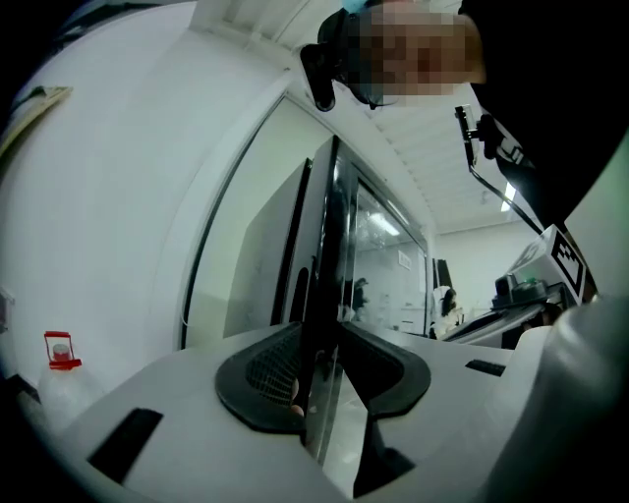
Query: What's the distance between the surface at (247, 120) and the surface at (294, 140) in mm? Leave out the unit.
Result: 452
Query: How far off is the surface at (294, 140) from whoever took this picture in mm? Leave out the unit.
Result: 1082
Query: Can you tell if the surface at (266, 165) is more than 600 mm away from the camera?
Result: Yep.
Query: What's the z-distance of the surface at (247, 120) from the camera in mm? Leave out the unit.
Result: 724
Query: How much more distant from the viewpoint is the surface at (386, 174) than the surface at (221, 208) in mm? Leave out the unit.
Result: 1428
